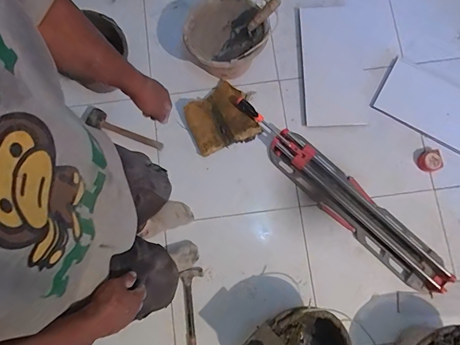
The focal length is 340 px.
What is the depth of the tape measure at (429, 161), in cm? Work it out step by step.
Edges: (415, 160), (443, 160)
Real span ≈ 10.1 cm
Span in the image = 443 - 415 = 28 px
Distance from the camera = focal length × real span / span in the image = 340 × 10.1 / 28 = 122.6 cm
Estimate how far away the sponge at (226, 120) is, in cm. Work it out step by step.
Edges: (184, 117), (250, 93)
Real span ≈ 26.7 cm
Span in the image = √((250 - 184)² + (117 - 93)²) = 70 px
Distance from the camera = focal length × real span / span in the image = 340 × 26.7 / 70 = 129.7 cm
